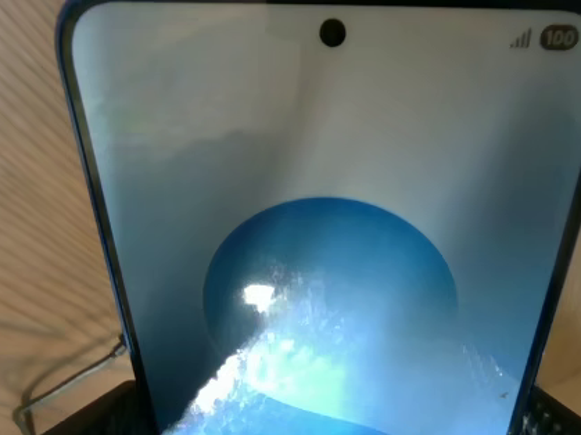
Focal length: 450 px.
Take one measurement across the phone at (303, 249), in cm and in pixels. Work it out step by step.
Real size ~ 7.7 cm
Edge pixels: (104, 249), (571, 249)
Size in the image = 571 - 104 = 467 px
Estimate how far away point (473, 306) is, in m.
0.08
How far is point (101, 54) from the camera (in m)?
0.06
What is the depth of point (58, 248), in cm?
20.6
